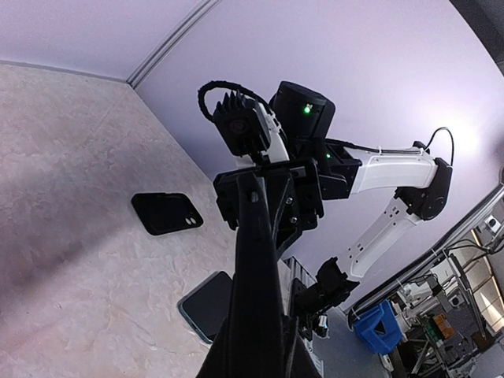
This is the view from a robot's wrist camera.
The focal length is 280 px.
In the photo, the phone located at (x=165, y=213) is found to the left of the gripper.
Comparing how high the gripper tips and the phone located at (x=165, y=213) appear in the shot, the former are lower.
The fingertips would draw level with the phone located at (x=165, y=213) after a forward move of 0.335 m.
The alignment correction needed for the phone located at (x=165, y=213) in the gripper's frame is 0.149 m left and 0.152 m down.
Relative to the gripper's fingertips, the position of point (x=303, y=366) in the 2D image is lower.
